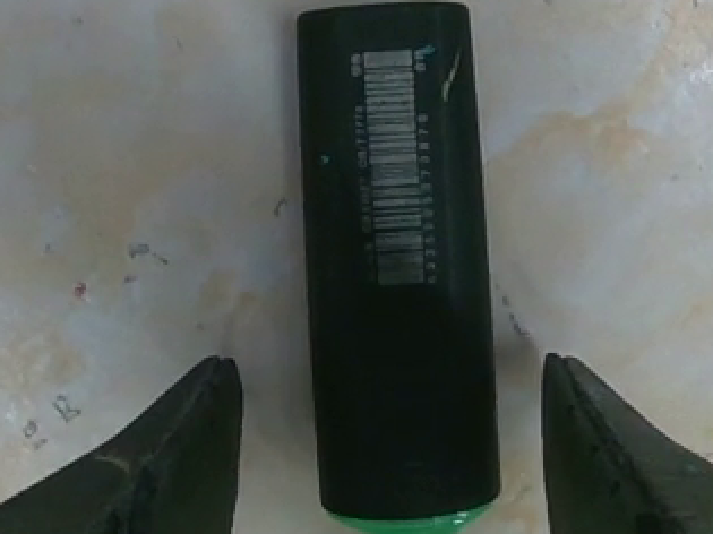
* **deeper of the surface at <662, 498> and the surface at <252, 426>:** The surface at <252, 426>.
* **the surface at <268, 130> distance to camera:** 5.7 inches.
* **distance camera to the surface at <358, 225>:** 5.3 inches.
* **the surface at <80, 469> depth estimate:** 4.0 inches.
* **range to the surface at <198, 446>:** 4.4 inches.
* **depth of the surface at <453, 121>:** 5.2 inches.
